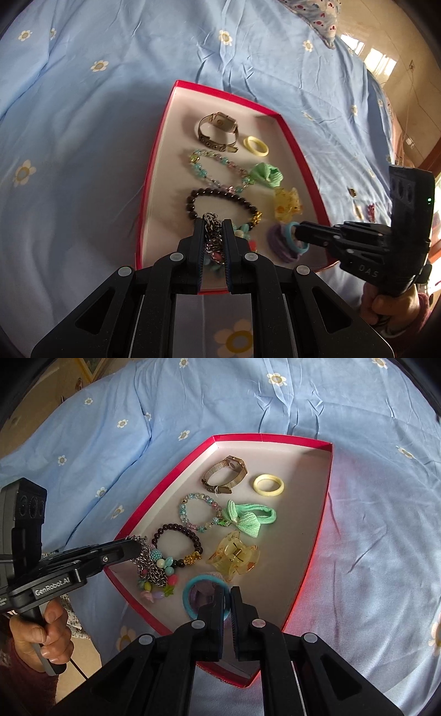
Looking through the camera, the red tray at (294, 514) is about sixteen centimetres away.
The nearer to the camera, of pixel (172, 501) and pixel (170, 458), is pixel (172, 501).
The distance between the lens and pixel (216, 474) is twenty-three centimetres.
From the viewpoint of this photo, pixel (136, 628) is fifteen centimetres away.
Checking pixel (88, 626) against pixel (179, 598), the farther from the camera turns out to be pixel (88, 626).
